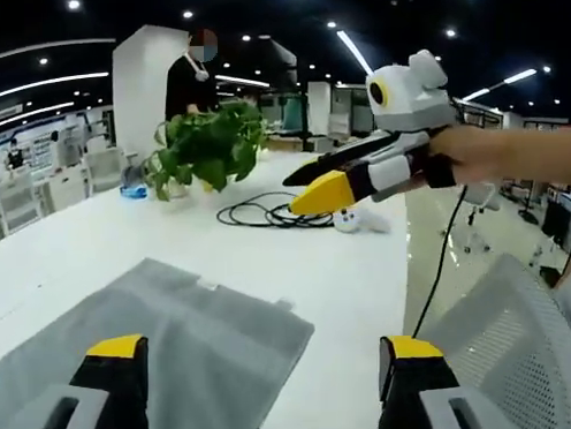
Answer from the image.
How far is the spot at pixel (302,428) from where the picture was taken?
16.0 centimetres
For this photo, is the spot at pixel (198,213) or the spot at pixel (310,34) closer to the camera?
The spot at pixel (198,213)
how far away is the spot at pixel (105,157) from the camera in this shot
216.2 centimetres
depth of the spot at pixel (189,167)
60.6 centimetres
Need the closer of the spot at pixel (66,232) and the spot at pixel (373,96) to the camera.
The spot at pixel (373,96)
